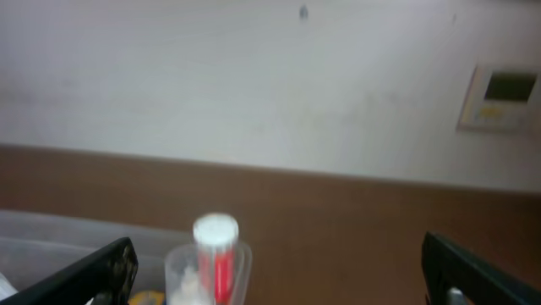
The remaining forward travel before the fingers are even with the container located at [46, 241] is 14.4 cm.
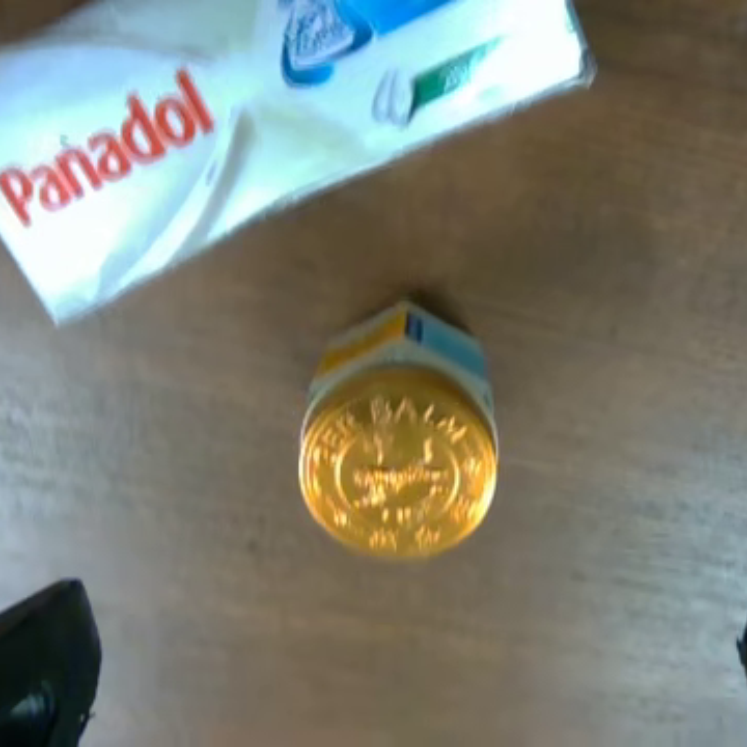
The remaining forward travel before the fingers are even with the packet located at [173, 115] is 6.1 cm.
